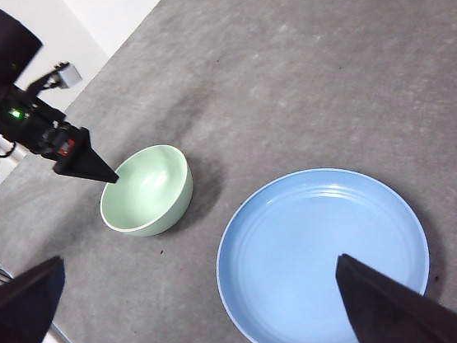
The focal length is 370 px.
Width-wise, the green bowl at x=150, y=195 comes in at 13.5 cm.
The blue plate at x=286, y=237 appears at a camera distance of 40.1 cm.
